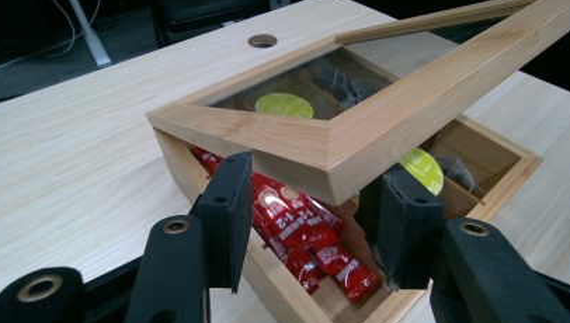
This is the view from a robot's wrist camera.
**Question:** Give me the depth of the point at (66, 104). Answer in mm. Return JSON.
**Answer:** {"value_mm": 394}

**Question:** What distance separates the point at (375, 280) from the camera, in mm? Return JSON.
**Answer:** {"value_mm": 231}

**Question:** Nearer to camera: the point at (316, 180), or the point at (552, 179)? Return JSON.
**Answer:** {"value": "point at (316, 180)"}

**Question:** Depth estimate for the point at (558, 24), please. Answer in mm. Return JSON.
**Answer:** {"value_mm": 166}

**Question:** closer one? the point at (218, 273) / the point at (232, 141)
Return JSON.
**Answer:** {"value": "point at (218, 273)"}

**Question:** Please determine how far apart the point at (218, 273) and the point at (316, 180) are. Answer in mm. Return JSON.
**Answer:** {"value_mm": 37}

